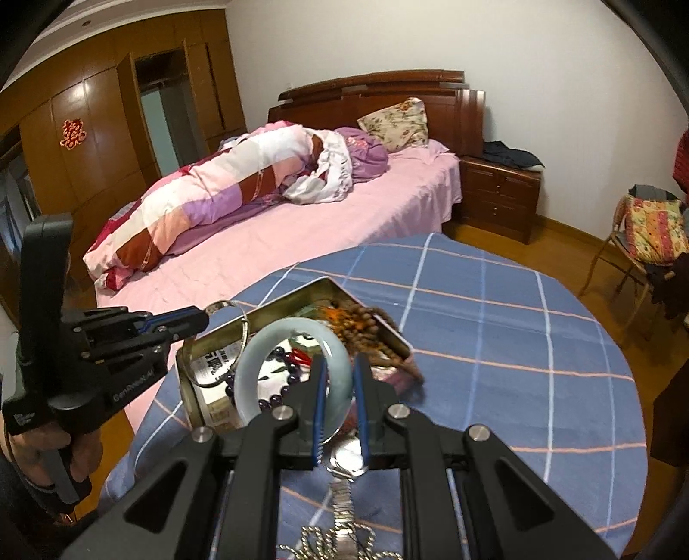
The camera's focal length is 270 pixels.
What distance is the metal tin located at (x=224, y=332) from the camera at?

The depth is 0.266 m.

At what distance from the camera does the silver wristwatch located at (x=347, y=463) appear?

It's 0.185 m away.

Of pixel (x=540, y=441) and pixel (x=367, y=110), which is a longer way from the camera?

Pixel (x=367, y=110) is further away.

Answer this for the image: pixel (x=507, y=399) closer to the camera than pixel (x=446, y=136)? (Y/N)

Y

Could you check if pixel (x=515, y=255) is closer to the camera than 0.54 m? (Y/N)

N

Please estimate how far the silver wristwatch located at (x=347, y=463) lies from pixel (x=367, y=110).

Around 2.097 m, point to point.

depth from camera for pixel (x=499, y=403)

0.202 m from the camera.

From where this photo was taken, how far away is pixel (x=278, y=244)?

It's about 0.778 m away.

